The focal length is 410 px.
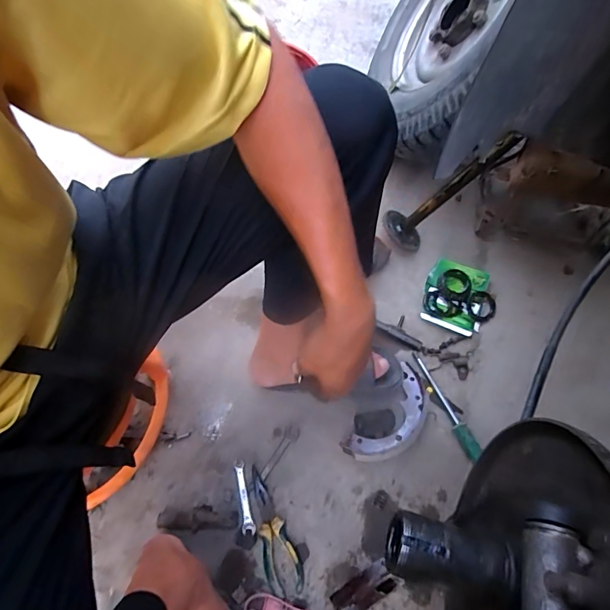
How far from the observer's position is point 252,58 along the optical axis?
28.9cm

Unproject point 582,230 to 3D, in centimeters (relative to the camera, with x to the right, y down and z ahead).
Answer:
(60.5, -16.3, 89.8)

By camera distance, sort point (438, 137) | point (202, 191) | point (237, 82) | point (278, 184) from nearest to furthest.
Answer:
point (237, 82)
point (278, 184)
point (202, 191)
point (438, 137)

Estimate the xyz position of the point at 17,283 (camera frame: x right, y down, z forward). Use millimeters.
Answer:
(-209, -16, 299)

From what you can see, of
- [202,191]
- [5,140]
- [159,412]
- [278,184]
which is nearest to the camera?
[5,140]

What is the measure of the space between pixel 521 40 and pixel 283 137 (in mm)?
167

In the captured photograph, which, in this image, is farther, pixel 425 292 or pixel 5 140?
pixel 425 292

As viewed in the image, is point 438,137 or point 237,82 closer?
point 237,82

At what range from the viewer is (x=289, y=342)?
690 millimetres

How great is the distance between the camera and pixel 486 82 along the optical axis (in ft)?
0.899

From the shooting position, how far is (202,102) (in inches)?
11.44

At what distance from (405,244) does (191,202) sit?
1.742 ft

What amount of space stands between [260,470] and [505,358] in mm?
506

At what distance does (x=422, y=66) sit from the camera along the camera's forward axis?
0.897 meters

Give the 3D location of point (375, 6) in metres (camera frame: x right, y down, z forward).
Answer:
(0.229, -0.976, 1.346)

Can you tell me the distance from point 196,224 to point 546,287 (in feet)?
2.403

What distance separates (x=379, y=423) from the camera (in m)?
0.725

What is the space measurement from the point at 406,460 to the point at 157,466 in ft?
1.424

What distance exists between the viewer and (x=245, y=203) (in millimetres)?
463

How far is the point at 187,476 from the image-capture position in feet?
2.319

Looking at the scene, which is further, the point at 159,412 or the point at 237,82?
the point at 159,412

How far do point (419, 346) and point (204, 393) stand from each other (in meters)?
0.425

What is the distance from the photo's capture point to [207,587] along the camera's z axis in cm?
58.8
